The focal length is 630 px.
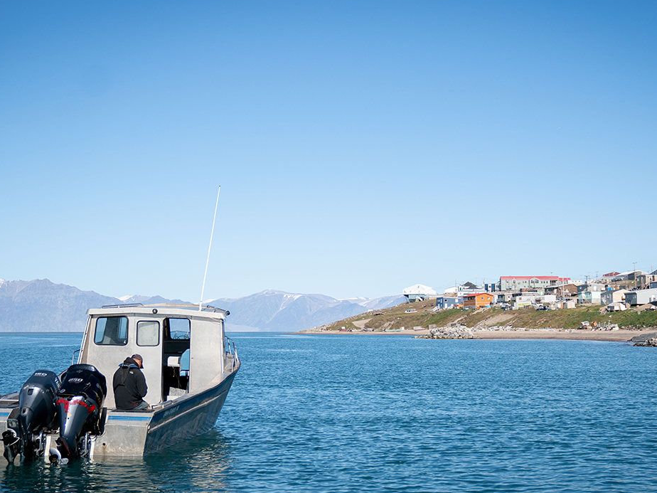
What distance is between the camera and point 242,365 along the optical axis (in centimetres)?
7546

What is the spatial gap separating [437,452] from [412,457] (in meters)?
1.16

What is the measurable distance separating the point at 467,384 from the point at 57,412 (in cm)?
3282

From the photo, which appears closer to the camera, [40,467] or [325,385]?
[40,467]

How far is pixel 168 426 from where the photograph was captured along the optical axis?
61.0ft

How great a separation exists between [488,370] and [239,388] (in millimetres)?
25333

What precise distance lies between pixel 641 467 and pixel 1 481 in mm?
17014

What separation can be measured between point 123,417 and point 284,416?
12.9 m

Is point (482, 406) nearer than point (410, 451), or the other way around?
point (410, 451)

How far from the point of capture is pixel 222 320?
23.6m

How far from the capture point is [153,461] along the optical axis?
1851cm

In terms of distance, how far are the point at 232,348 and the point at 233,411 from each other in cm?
362

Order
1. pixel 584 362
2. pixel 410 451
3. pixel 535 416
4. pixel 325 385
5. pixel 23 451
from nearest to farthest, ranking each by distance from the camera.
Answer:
pixel 23 451 → pixel 410 451 → pixel 535 416 → pixel 325 385 → pixel 584 362

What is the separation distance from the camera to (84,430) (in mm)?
16464

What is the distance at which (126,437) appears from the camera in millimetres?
16774

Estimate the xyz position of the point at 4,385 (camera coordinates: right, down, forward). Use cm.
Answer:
(-2254, 976, 4543)

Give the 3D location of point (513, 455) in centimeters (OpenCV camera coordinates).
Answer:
(573, 648, 1910)

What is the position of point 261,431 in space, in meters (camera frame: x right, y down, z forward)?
(-2.62, 7.30, 24.90)

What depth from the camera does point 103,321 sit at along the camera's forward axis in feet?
69.5

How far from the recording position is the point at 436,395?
37.3 m

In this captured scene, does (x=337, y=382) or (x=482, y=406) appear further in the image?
(x=337, y=382)

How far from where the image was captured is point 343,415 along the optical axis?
29.1 metres

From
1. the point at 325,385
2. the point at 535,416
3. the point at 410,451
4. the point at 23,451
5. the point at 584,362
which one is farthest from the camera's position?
the point at 584,362
